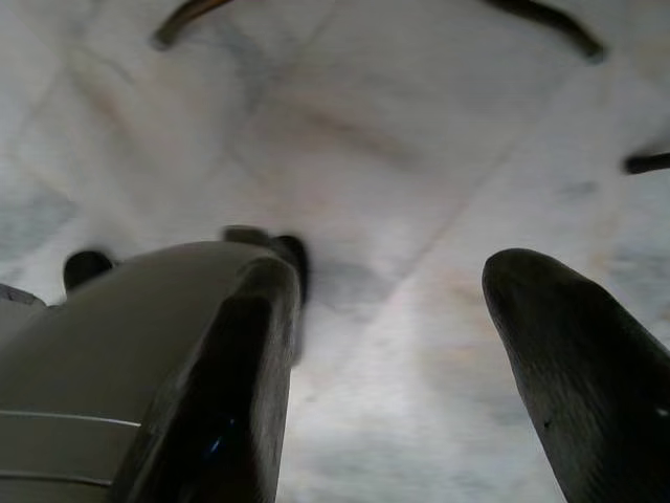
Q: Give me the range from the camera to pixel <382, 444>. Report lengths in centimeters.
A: 64.5 centimeters
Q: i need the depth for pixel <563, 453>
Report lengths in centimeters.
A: 6.8 centimeters
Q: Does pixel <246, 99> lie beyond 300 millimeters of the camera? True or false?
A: true
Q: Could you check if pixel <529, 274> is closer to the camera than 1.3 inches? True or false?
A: false
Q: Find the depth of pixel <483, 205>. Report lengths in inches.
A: 24.0 inches
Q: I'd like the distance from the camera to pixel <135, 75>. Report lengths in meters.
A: 0.607 meters
